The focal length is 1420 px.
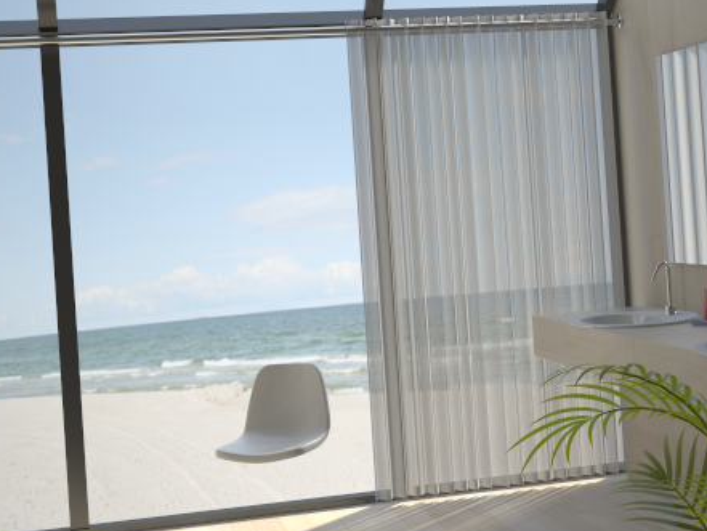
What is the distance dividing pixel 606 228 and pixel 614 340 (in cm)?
125

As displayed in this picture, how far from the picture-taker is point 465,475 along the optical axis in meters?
6.23

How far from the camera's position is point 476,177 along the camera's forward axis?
6234 millimetres

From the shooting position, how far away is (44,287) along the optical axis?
16048mm

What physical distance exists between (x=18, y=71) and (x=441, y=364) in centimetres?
1085

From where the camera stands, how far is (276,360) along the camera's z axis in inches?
648

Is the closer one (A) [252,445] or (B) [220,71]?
(A) [252,445]

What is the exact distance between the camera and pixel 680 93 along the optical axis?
5.65m

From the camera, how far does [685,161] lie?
5.66 metres

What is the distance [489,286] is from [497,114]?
76 cm

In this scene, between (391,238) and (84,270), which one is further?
(84,270)

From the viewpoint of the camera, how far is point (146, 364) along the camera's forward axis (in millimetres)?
16316

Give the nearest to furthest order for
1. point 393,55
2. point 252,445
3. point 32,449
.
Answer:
point 252,445 < point 393,55 < point 32,449

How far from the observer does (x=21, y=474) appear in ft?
52.7

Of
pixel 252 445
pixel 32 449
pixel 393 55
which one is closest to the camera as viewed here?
pixel 252 445

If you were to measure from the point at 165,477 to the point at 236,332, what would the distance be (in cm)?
179

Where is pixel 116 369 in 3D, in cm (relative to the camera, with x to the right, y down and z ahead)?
(-264, 115, 1625)

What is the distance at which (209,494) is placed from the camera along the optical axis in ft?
54.0

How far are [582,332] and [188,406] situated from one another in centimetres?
1128

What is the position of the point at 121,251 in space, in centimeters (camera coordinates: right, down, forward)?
(-260, -17, 1621)

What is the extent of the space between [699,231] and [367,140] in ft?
4.83

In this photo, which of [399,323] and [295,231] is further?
[295,231]

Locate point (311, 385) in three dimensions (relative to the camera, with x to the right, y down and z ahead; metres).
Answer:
(-0.17, 0.49, 5.86)
